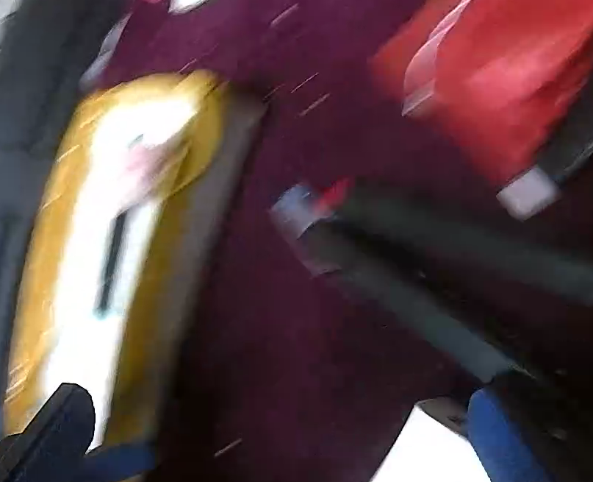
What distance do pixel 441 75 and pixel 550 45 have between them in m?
0.046

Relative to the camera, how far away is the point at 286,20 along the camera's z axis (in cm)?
25.7

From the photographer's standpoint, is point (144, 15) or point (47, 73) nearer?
point (144, 15)

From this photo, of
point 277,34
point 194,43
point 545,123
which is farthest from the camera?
point 194,43

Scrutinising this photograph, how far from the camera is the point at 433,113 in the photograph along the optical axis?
172mm

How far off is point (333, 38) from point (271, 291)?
0.445ft

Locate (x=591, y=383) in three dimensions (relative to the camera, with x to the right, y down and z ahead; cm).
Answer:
(8.9, 4.1, 11.0)

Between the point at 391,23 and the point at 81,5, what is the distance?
1.294 m

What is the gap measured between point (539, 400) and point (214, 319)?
176 millimetres

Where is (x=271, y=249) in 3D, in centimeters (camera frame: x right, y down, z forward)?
(-1.2, 0.4, 21.7)

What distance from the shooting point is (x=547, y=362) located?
0.400 feet

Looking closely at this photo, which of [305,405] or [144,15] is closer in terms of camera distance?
[305,405]

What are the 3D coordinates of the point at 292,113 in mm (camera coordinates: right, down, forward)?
(-2, -66, 231)

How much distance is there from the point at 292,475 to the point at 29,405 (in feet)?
0.937

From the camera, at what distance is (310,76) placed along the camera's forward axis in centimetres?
22.9

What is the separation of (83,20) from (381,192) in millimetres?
1331

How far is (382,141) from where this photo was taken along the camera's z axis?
0.187 meters

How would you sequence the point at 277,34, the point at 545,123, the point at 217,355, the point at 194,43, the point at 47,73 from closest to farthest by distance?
the point at 545,123, the point at 217,355, the point at 277,34, the point at 194,43, the point at 47,73

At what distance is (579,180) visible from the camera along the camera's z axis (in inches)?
5.02

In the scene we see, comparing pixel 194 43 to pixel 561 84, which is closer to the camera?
pixel 561 84

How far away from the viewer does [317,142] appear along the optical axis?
0.701 feet

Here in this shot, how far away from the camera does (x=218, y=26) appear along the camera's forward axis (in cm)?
31.4

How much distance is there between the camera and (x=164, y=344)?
0.241 meters
